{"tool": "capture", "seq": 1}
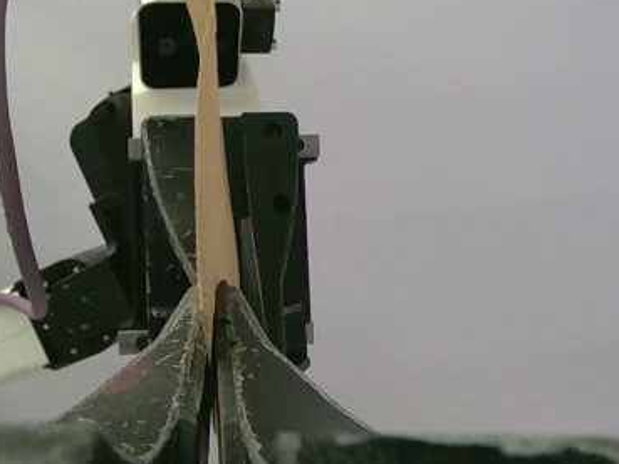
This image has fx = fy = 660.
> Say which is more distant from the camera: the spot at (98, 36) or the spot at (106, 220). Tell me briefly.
Looks like the spot at (98, 36).
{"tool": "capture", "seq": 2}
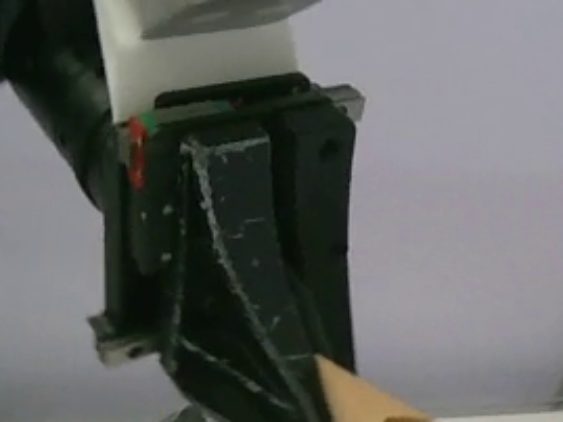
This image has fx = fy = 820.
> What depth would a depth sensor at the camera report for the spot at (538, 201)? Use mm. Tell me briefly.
870 mm, roughly.
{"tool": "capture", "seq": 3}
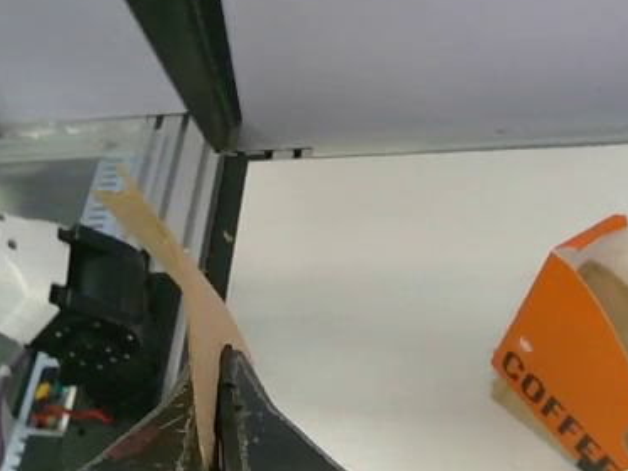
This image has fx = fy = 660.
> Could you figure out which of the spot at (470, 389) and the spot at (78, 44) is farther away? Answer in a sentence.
The spot at (78, 44) is the more distant one.
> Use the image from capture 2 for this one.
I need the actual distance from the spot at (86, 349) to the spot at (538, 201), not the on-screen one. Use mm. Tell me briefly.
~495 mm
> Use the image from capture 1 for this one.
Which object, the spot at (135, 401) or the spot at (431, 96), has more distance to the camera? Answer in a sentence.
The spot at (431, 96) lies farther out.
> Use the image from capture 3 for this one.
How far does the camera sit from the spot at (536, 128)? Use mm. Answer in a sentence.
It's 680 mm away.
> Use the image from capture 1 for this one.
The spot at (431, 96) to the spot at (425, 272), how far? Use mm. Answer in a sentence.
I'd say 196 mm.
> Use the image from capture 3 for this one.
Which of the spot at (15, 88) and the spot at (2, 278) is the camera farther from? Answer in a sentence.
The spot at (15, 88), it's more distant.
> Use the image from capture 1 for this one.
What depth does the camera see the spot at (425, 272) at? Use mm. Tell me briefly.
Estimated at 765 mm.
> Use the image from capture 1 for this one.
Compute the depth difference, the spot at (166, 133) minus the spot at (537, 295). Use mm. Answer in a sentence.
Depth difference is -528 mm.
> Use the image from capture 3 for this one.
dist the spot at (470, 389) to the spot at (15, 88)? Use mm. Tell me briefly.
547 mm
